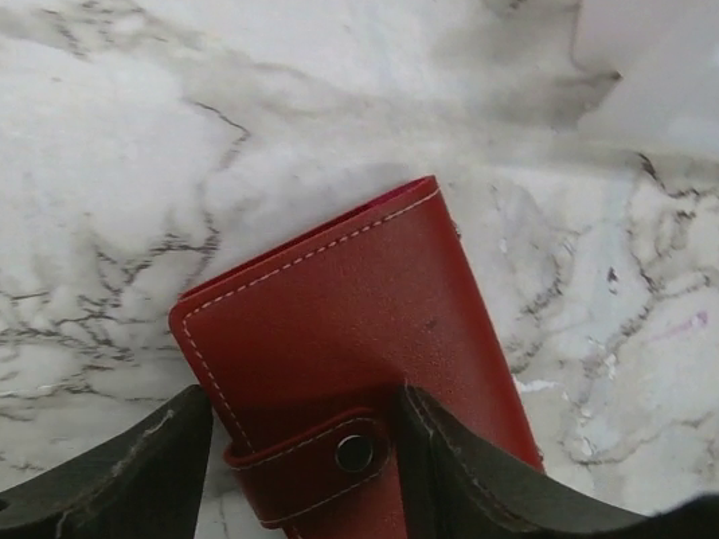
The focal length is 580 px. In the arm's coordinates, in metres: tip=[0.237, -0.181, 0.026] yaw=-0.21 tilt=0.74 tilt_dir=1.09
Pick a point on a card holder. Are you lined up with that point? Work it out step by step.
Card holder: at (350, 317)
Going straight down, the gripper lands at: (305, 399)
Error right in the image ≈ 0.011 m
Error up in the image ≈ 0.022 m
Image right, in the arm's axes = (cos(yaw), sin(yaw)) = (cos(-0.21), sin(-0.21)) = (0.978, -0.208)
Image up, in the arm's axes = (-sin(yaw), cos(yaw)) = (0.208, 0.978)
Move = error right × image right + error up × image up = 0.011 × (0.978, -0.208) + 0.022 × (0.208, 0.978) = (0.015, 0.019) m
Goal = tip + move = (0.237, -0.181) + (0.015, 0.019) = (0.252, -0.162) m
Length of the move = √(0.015² + 0.019²) = 0.024 m
Lined up (within 0.02 m)? 0.024 ≥ 0.02, so no
